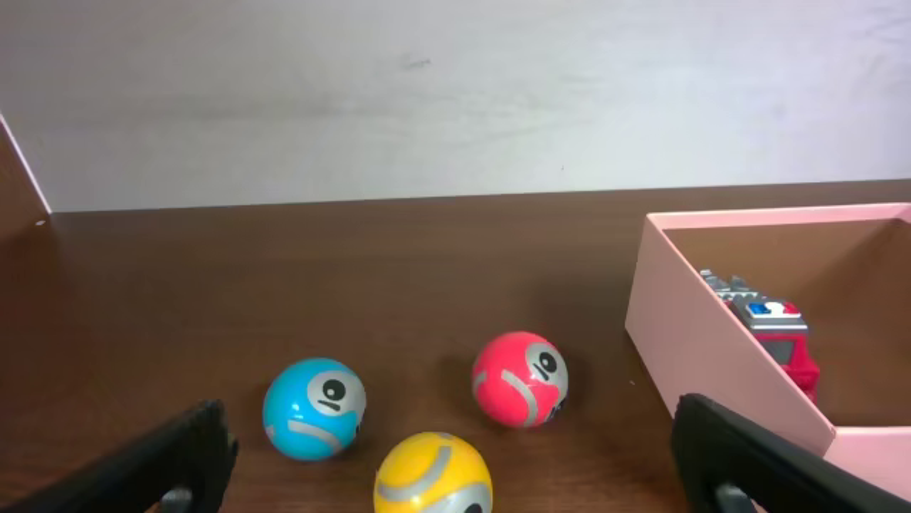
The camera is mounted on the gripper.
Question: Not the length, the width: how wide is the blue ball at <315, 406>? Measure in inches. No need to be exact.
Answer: About 2 inches.

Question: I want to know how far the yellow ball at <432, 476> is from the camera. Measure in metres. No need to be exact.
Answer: About 0.21 metres.

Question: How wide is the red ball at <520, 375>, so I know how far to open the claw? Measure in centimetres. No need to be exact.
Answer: About 6 centimetres.

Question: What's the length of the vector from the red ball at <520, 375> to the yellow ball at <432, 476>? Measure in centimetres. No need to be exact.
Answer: About 8 centimetres.

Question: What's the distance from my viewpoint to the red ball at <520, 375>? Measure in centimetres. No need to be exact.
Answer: About 27 centimetres.

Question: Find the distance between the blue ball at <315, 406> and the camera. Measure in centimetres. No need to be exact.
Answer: About 25 centimetres.

